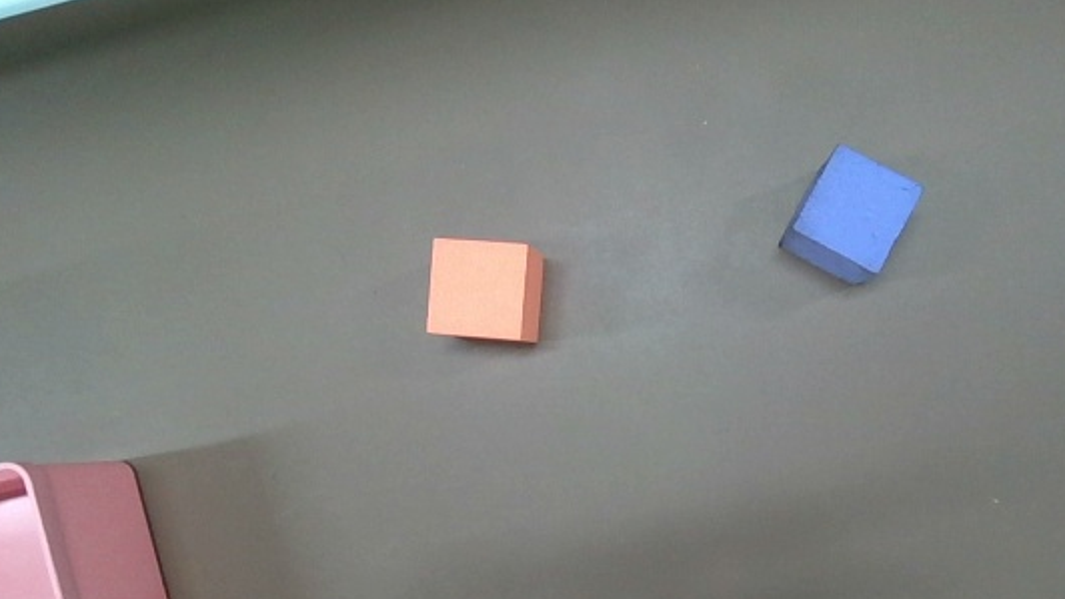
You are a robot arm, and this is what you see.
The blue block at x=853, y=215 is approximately 0.059 m in width.
